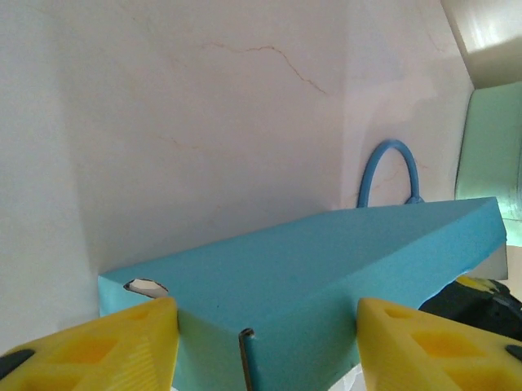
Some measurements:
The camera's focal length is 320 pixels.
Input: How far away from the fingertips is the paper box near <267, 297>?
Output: 0.2 in
